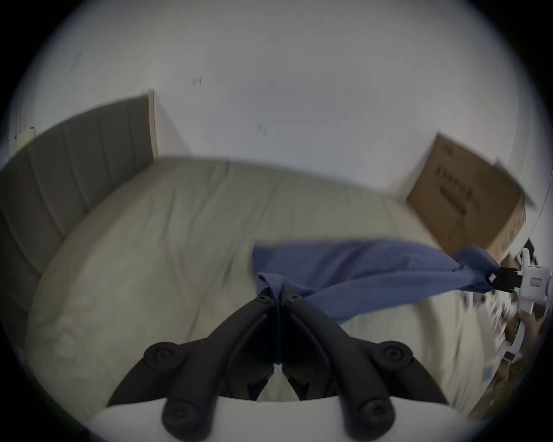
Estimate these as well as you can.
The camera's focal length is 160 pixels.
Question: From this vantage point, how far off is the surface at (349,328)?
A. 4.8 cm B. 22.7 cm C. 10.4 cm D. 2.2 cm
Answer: B

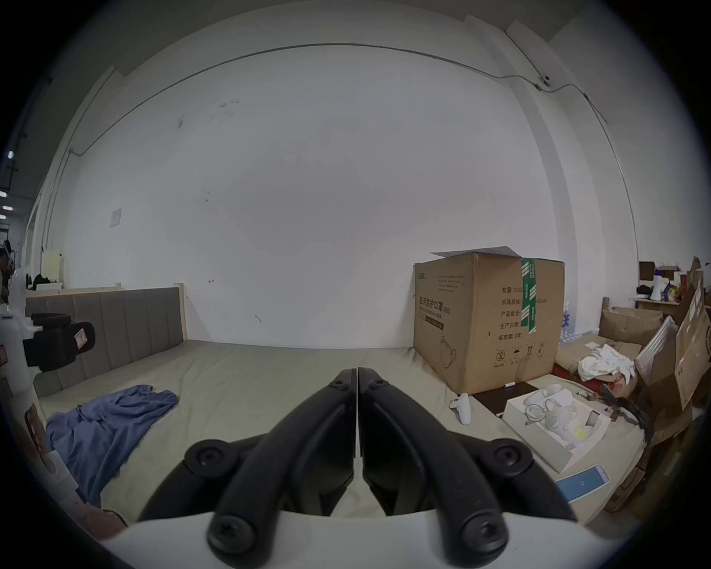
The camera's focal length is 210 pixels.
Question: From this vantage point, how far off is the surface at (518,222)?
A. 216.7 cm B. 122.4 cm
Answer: B

